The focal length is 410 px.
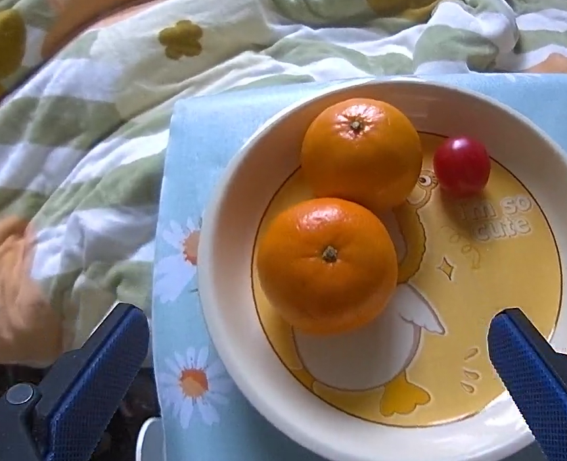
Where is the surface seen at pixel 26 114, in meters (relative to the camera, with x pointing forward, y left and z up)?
(0.490, 0.381, 0.157)

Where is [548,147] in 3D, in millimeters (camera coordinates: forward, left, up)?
(182, -142, 42)

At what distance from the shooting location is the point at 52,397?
2.84 inches

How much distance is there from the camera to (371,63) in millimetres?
513

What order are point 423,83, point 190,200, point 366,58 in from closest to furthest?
point 423,83, point 190,200, point 366,58

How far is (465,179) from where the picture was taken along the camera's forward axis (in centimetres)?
18.9

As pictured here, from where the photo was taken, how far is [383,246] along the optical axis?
157mm

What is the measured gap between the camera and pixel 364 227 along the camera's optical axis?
157 millimetres

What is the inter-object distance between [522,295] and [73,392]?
0.636ft

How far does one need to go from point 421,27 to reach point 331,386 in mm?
539

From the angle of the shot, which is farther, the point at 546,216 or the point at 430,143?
the point at 430,143

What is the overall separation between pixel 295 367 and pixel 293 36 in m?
0.507

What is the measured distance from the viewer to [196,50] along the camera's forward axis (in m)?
0.542

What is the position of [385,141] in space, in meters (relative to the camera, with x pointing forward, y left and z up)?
(0.171, -0.045, 0.039)

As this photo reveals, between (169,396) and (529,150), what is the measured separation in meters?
0.226

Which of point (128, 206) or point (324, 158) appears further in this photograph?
point (128, 206)

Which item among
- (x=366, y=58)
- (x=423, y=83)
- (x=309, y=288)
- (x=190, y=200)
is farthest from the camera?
(x=366, y=58)

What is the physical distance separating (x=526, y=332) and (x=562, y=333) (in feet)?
0.330

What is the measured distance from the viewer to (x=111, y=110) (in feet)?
1.682

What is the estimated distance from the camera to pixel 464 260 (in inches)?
7.49

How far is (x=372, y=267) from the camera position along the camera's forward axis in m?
0.152

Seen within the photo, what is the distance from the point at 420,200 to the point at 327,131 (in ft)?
0.222

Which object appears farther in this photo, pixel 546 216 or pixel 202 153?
pixel 202 153
